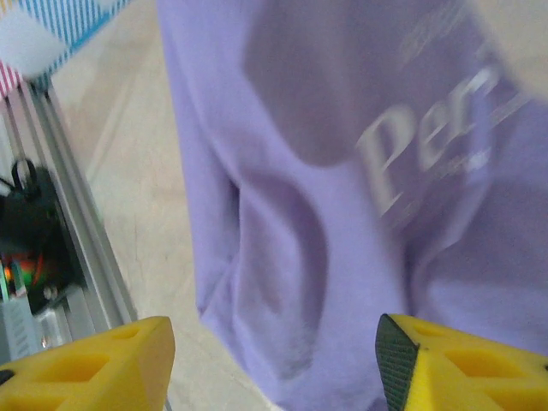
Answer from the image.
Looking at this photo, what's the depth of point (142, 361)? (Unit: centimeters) 7.4 cm or so.
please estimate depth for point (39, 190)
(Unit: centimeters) Depth: 42.5 cm.
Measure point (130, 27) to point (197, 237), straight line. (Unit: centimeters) I'd say 45.1 cm.
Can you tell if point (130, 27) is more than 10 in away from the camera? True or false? True.
